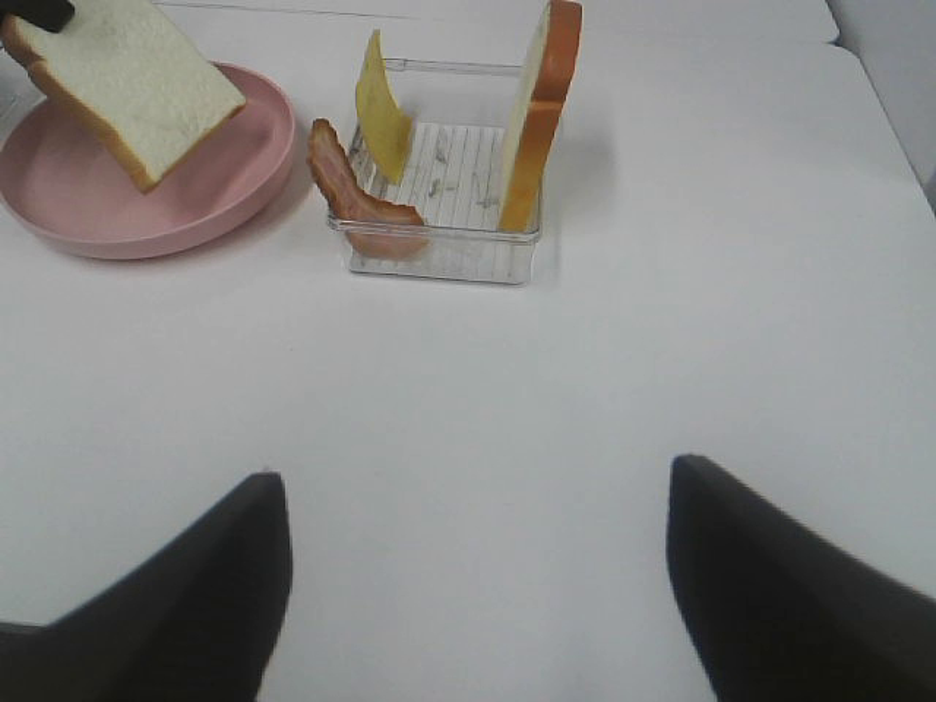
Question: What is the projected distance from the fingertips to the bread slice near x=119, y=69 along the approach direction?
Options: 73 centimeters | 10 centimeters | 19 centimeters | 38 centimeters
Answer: 38 centimeters

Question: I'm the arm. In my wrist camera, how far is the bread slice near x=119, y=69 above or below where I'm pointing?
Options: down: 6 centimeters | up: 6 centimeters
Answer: up: 6 centimeters

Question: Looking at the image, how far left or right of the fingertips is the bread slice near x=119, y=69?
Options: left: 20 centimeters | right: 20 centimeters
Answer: left: 20 centimeters

